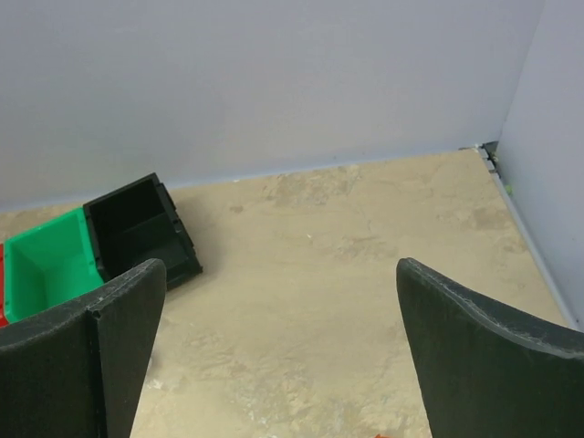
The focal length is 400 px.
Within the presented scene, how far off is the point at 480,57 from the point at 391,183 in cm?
21.3

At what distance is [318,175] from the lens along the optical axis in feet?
2.21

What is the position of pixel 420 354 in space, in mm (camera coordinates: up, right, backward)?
(-43, 40, -124)

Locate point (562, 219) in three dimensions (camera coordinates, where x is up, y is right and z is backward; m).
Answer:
(-0.001, 0.346, -0.510)

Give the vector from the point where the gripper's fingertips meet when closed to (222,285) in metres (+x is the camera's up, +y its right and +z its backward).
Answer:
(-0.076, -0.094, -0.408)

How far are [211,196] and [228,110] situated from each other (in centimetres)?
15.2

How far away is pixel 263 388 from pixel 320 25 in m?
0.46

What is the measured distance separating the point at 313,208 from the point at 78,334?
546mm

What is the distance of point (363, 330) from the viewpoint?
1.586 ft

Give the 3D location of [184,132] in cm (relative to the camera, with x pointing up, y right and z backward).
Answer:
(13.8, -17.2, -63.2)

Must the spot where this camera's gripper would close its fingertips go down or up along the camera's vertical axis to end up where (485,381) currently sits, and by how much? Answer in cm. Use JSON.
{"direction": "down", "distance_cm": 1.7}

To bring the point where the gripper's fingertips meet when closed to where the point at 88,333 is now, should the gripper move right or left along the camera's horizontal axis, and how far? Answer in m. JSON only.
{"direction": "left", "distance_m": 0.042}

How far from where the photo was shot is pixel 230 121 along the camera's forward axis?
620mm

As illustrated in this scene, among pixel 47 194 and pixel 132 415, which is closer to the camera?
pixel 132 415

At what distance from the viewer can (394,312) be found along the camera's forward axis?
0.49 metres

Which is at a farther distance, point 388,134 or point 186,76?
point 388,134

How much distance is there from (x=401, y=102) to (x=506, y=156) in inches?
7.86

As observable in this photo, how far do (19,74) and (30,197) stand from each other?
0.886 ft

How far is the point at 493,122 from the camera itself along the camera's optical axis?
0.64m

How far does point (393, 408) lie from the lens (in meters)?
0.42

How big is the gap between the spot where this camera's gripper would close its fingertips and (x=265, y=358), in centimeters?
36.3

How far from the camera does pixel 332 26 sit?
0.52 meters

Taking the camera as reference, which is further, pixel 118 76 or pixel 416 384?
pixel 118 76

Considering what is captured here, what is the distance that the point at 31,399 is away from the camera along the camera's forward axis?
69 mm

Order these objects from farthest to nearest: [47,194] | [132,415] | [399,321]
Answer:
[47,194]
[399,321]
[132,415]

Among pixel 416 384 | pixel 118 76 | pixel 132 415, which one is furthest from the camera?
pixel 118 76

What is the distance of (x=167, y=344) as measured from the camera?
0.51m
